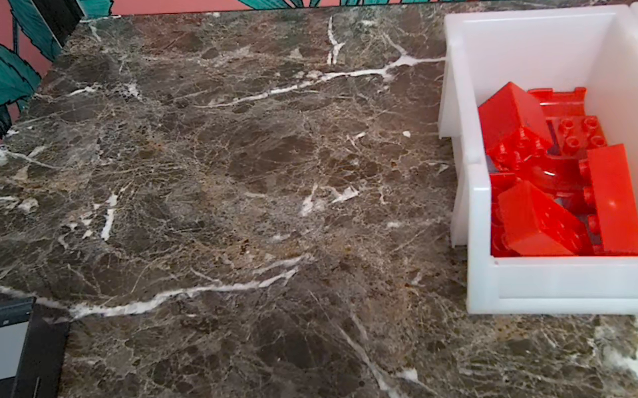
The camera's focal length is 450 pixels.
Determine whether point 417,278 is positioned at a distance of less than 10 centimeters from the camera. No.
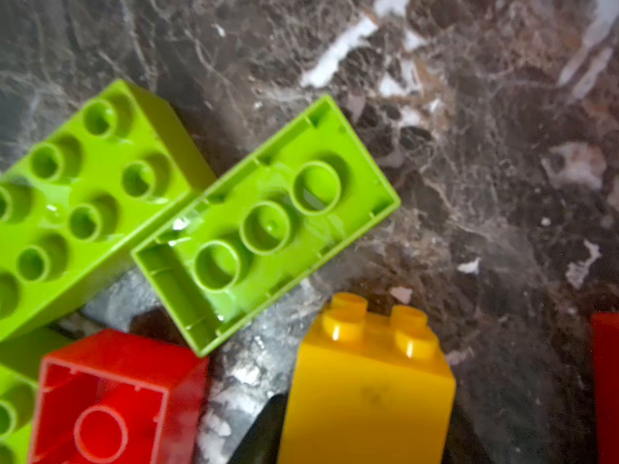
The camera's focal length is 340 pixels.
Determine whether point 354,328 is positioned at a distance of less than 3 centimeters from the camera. No.
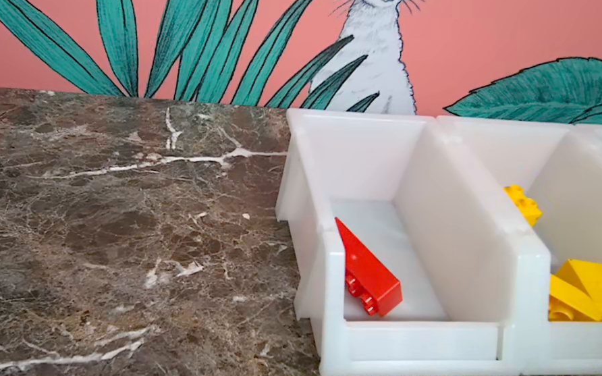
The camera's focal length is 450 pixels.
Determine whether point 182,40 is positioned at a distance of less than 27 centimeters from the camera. No.
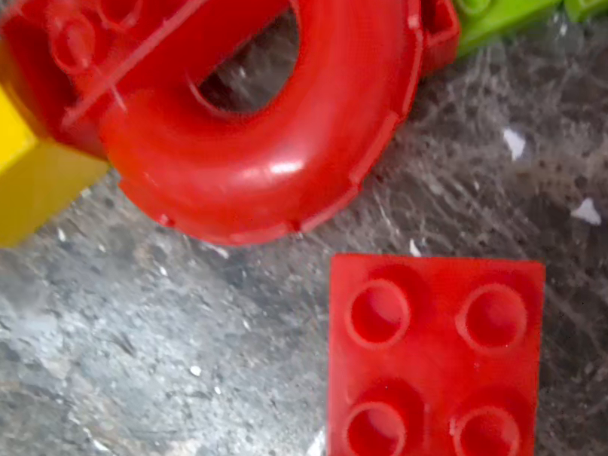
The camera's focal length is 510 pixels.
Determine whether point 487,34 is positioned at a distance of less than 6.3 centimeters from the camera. No.
